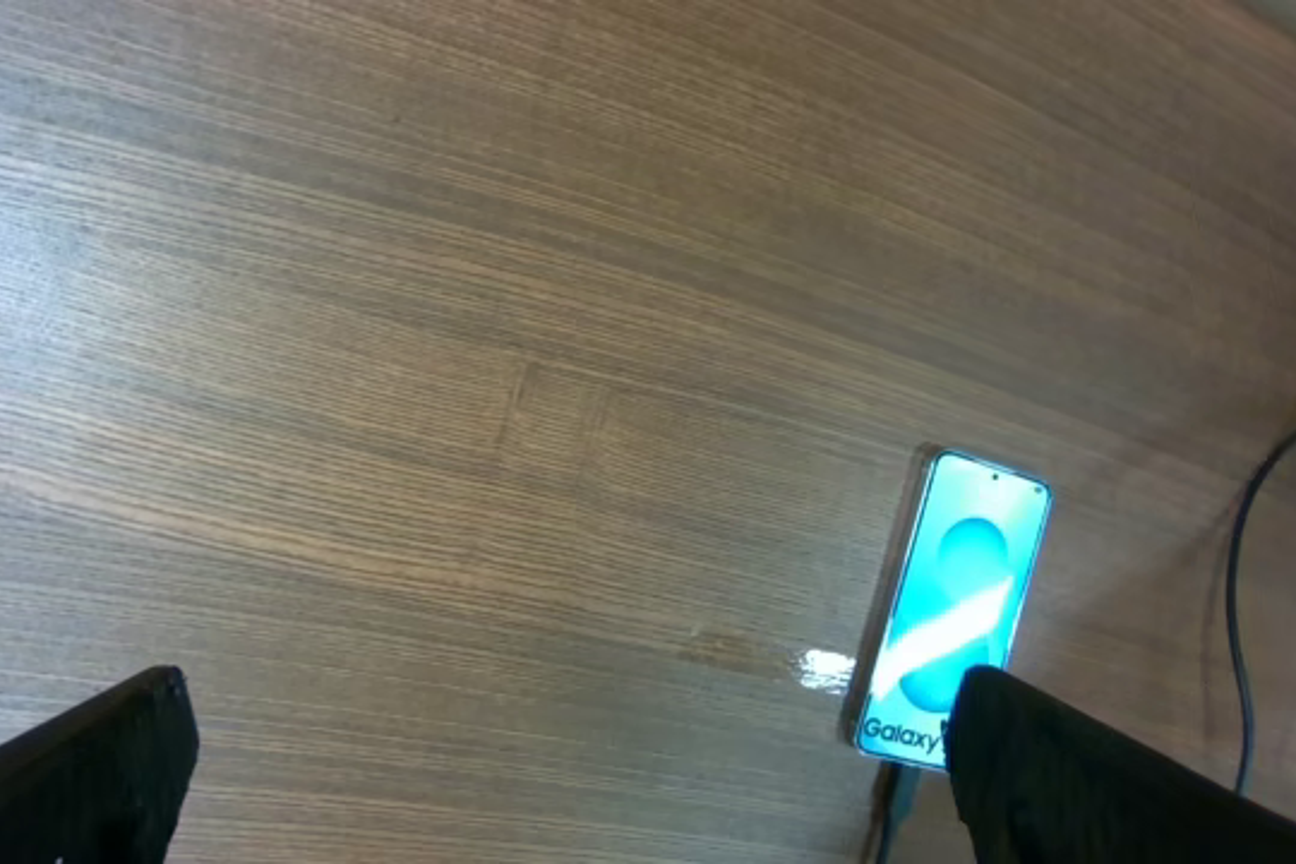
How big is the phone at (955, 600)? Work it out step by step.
Real size ~ 14.5 cm
Endpoints: (908, 761), (995, 467)
Size in the image = sqrt((995 - 908)**2 + (761 - 467)**2) = 307 px
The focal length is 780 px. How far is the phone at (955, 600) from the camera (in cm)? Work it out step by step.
Distance = focal length * real size / size in the image = 780 * 14.5 / 307 = 36.8 cm
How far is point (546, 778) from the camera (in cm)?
32.4
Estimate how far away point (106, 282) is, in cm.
27.6
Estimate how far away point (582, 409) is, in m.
0.322
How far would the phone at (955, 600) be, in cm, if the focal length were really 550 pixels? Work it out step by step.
Distance = focal length * real size / size in the image = 550 * 14.5 / 307 = 26.0 cm
